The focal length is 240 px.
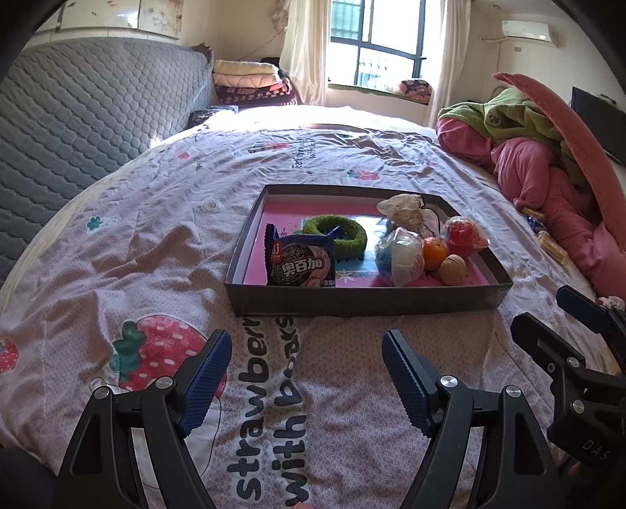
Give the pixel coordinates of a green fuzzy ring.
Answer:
(339, 233)

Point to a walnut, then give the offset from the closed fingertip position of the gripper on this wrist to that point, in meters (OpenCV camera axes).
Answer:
[453,269], offset (0.151, -0.033, 0.090)

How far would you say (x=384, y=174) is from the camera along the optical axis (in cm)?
50.5

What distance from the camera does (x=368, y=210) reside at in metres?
0.36

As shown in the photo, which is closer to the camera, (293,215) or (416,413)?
(416,413)

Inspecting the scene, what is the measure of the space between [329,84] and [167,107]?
217.2cm

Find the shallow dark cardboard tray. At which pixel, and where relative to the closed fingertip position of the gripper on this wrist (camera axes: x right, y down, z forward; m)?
[364,304], offset (0.048, -0.004, 0.075)

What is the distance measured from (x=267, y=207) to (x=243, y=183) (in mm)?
95

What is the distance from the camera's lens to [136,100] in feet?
1.89

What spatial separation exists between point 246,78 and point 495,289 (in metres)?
1.96

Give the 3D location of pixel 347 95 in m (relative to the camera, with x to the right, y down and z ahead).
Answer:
(0.442, -2.002, 2.247)

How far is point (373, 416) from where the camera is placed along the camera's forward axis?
0.486ft

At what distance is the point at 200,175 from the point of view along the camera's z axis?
429mm

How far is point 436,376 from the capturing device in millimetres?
75

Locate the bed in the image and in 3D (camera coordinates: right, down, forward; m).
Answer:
[164, 219], at (-0.214, -0.072, 0.307)

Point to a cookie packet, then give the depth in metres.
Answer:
(301,260), 0.202 metres

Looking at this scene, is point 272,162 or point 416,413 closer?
point 416,413

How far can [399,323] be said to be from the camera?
0.20m

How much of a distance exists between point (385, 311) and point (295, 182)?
32.0 cm

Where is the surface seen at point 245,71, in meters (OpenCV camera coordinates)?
(-0.474, -1.473, 1.313)

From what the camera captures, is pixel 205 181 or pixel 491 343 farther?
pixel 205 181

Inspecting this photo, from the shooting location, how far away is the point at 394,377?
0.10 m

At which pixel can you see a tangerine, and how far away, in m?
[435, 253], 0.239 m
